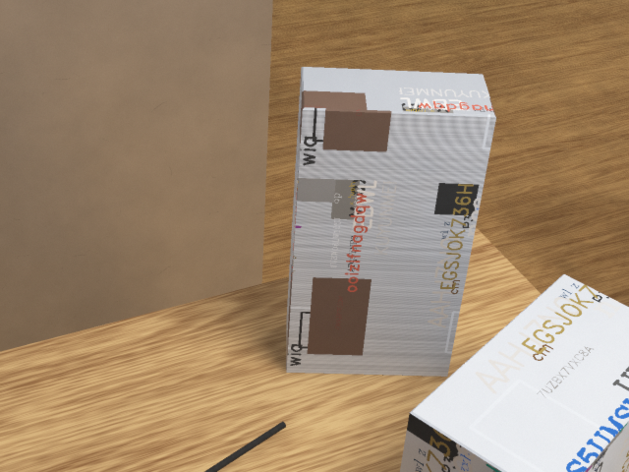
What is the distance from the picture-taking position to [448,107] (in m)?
0.478

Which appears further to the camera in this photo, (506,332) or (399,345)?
(399,345)

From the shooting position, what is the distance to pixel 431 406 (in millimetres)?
447

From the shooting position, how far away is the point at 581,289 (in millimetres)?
516

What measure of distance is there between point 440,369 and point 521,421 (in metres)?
0.127

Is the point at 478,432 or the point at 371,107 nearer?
the point at 478,432

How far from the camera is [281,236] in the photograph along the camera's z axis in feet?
6.042

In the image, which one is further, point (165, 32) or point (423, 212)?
point (165, 32)

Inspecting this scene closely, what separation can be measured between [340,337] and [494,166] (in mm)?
1557

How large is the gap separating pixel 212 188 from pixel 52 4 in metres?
0.253

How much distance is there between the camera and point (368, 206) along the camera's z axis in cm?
50.3

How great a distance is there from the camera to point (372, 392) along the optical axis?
0.561 meters

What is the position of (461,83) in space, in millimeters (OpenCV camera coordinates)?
(69, -72, 497)

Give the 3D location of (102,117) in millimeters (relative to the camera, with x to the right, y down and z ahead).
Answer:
(-185, -104, 925)

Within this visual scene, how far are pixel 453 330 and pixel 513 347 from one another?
7.5cm

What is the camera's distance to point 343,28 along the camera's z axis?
250.7 centimetres

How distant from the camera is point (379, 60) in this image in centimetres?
238.7
